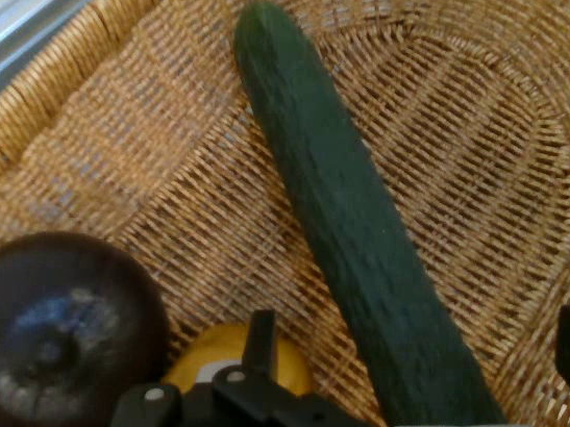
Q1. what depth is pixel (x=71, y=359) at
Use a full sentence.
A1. From the viewpoint of this photo, pixel (x=71, y=359) is 21.9 centimeters away.

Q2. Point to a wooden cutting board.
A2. I can't spot any wooden cutting board.

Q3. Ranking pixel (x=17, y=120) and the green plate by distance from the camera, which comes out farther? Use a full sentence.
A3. I can't tell, because I don't see any green plate.

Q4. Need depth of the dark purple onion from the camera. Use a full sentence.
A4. In this image, the depth of the dark purple onion is roughly 21.9 centimeters.

